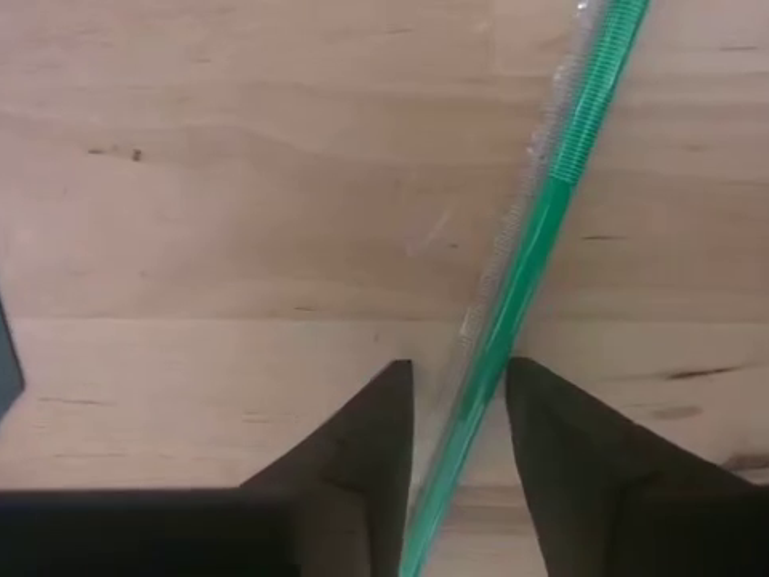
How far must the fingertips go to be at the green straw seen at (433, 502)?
3.4 cm
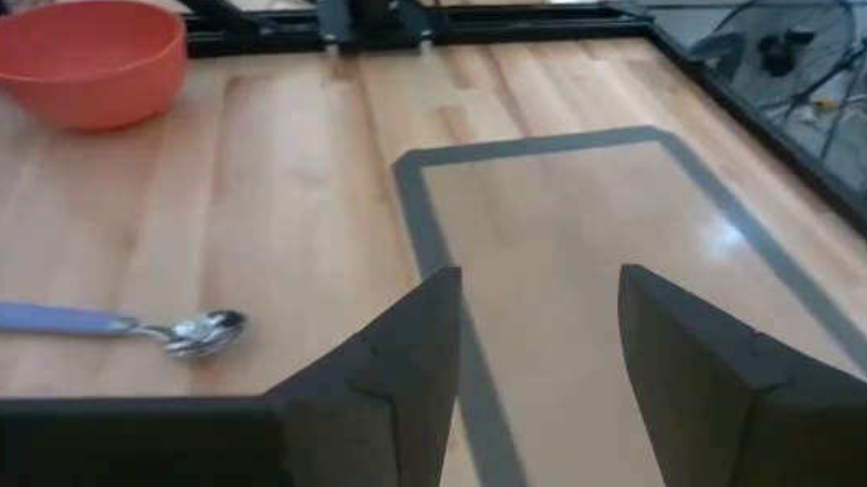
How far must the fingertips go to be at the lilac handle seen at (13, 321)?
36.4 cm
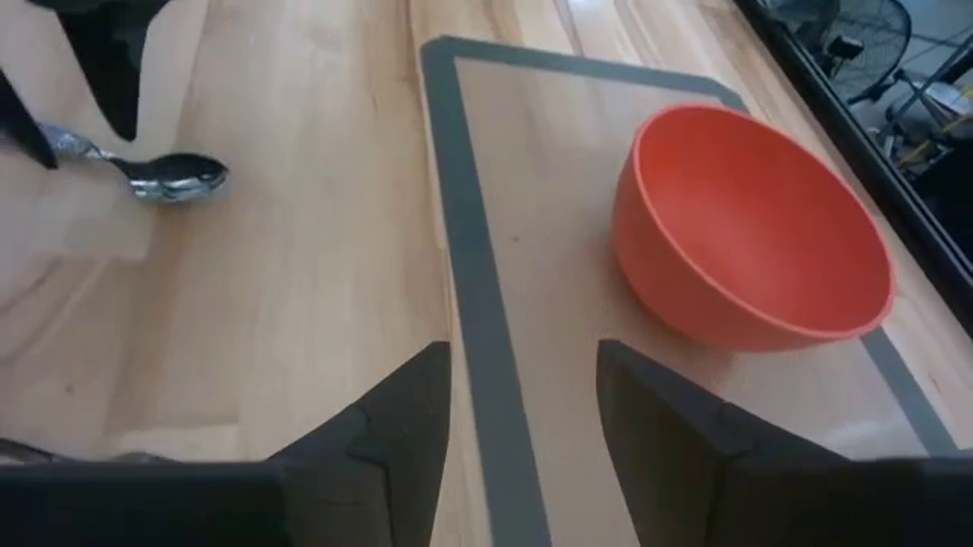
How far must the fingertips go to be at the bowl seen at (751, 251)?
26.2 cm
